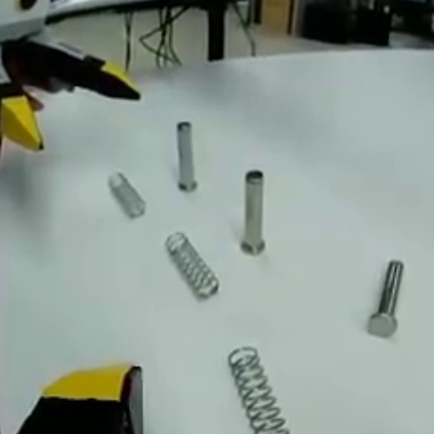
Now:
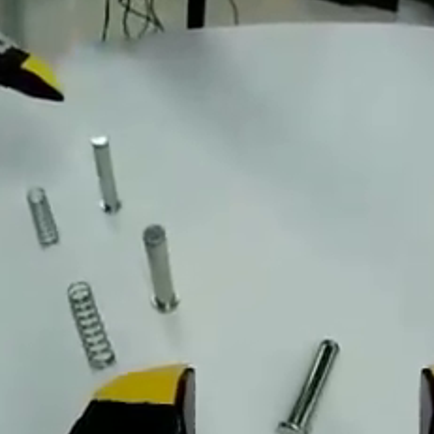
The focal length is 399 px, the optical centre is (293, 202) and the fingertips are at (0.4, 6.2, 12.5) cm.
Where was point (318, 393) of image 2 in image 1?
[395, 294]
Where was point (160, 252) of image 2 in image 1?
[257, 195]
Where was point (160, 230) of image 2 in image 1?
[259, 173]
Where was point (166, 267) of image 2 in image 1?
[260, 207]
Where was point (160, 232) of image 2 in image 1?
[259, 174]
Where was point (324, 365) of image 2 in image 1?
[395, 277]
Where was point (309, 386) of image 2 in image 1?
[388, 289]
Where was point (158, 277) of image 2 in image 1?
[252, 219]
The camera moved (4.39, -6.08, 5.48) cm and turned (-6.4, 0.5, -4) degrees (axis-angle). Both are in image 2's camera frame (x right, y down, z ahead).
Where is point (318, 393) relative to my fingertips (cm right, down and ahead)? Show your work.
In image 1: (395, 294)
Lens distortion: too large to triangulate
Depth: about 18.2 cm
Right of the camera: about 1.2 cm
Down from the camera: about 9.5 cm
From the fingertips = (right, down, depth) - fingertips = (1.2, 9.5, 18.2) - (0.4, 6.2, 12.5) = (0.8, 3.3, 5.7) cm
Between the fingers? no
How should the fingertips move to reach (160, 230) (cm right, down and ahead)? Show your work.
In image 1: (259, 173)
Lens distortion: small
With the camera's turn undone = (259, 173) rotated by (6.4, -0.5, 4) degrees = (259, 125)
Parallax in y = 125 - 230 = -105 px
Pixels from centre = 125 - 202 = -77 px
Depth = (focal length * move down - pixels from centre * move ahead) / parallax = (399 * (-6.08) - (-77) * 5.48) / (-105) = (-2425.92 - (-421.96)) / (-105) = -2003.96 / (-105) = 19.1 cm
Right of the camera: about -6.6 cm
Down from the camera: about 1.4 cm
From the fingertips = (right, down, depth) - fingertips = (-6.6, 1.4, 19.1) - (0.4, 6.2, 12.5) = (-7.0, -4.8, 6.6) cm
Between the fingers? no
